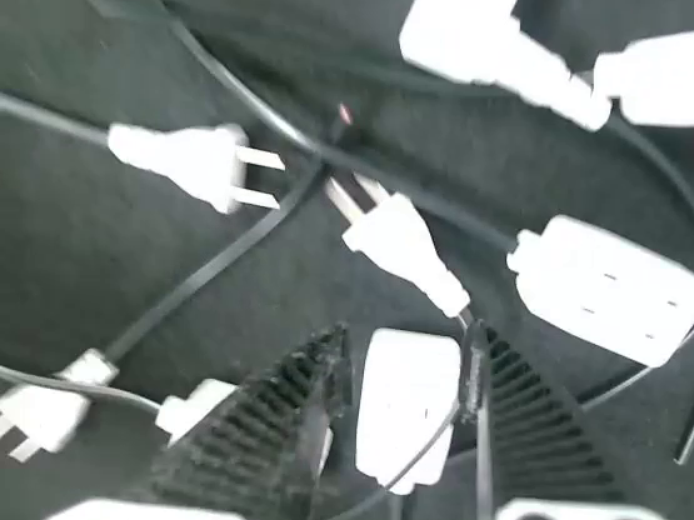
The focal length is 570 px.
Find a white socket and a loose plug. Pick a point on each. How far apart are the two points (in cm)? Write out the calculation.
White socket: at (403, 406), depth ≈ 18.3 cm
Loose plug: at (398, 239), depth ≈ 16.4 cm
Difference in the image plane ≈ 5.3 cm
Depth difference = 18.3 − 16.4 = 1.9 cm
Distance = √(difference in the image plane² + depth difference²) = √(5.3² + 1.9²) = 5.6 cm
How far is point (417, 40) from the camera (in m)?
0.14
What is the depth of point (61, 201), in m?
0.18
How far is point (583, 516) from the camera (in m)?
0.08
